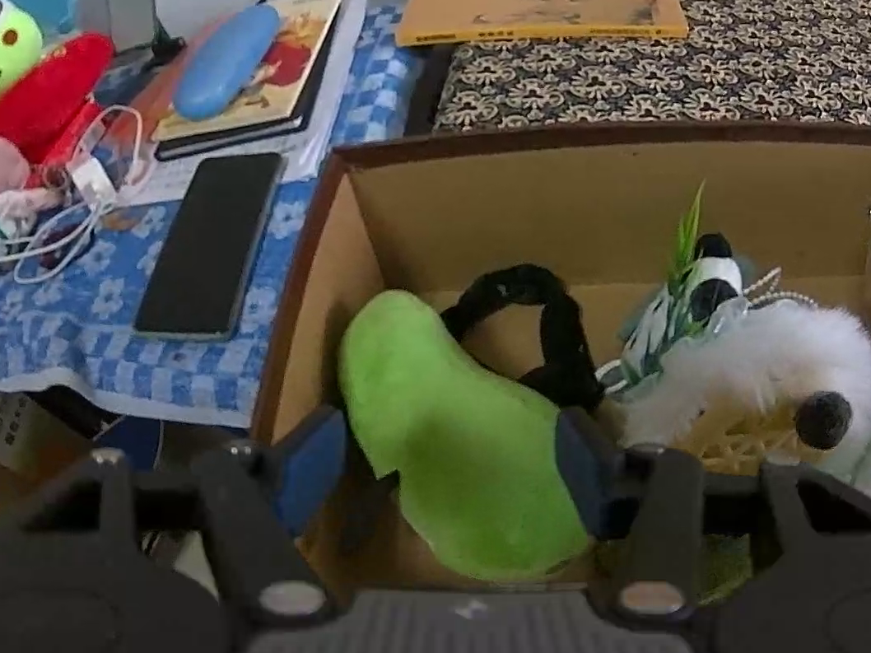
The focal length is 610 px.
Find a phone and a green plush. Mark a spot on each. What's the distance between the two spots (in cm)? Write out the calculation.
Phone: pixel (201, 275), depth ≈ 38.0 cm
Green plush: pixel (471, 438), depth ≈ 21.3 cm
Offset across the image ≈ 19.0 cm
Depth offset = 38.0 - 21.3 = 16.7 cm
Straight-line distance = sqrt(offset across the image^2 + depth offset^2) = sqrt(19.0^2 + 16.7^2) = 25.3 cm
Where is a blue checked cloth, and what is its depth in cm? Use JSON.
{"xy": [4, 334], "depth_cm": 38.2}
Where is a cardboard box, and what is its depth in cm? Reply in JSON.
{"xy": [589, 204], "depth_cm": 28.7}
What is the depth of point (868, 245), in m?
0.294
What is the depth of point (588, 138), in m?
0.259
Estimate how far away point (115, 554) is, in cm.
6.1
